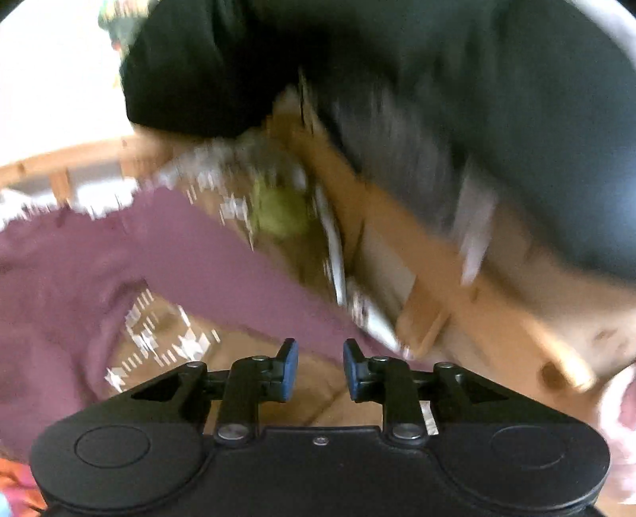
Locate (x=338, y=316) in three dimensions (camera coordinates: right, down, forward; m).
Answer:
(0.019, 0.047, 0.331)

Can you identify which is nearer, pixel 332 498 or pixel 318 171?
pixel 332 498

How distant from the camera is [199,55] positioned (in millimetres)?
233

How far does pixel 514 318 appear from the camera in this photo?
0.206m

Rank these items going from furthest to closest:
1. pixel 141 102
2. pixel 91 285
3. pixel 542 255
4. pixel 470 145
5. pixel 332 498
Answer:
pixel 91 285, pixel 141 102, pixel 542 255, pixel 470 145, pixel 332 498

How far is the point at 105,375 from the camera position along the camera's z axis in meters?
0.279

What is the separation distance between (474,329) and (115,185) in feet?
2.356

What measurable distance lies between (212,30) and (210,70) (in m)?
0.048

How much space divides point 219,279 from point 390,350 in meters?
0.224

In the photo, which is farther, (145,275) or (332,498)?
(145,275)

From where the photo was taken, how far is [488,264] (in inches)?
9.04

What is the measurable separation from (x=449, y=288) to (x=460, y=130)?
0.517 feet

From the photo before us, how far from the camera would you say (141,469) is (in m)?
0.038

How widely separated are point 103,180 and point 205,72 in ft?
1.487

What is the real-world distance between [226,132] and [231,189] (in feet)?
0.295

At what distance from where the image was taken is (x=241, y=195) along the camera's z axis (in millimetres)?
404

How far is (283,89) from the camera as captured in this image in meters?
0.312

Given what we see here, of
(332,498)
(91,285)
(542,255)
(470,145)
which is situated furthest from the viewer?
(91,285)

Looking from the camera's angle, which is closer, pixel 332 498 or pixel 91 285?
pixel 332 498

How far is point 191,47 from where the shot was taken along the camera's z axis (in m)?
0.225

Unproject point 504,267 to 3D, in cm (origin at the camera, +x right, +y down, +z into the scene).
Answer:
(15.3, -0.6, 21.7)

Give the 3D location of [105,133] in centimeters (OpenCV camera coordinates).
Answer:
(-48.6, -31.7, 47.9)

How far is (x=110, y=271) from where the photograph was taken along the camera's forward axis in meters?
0.367
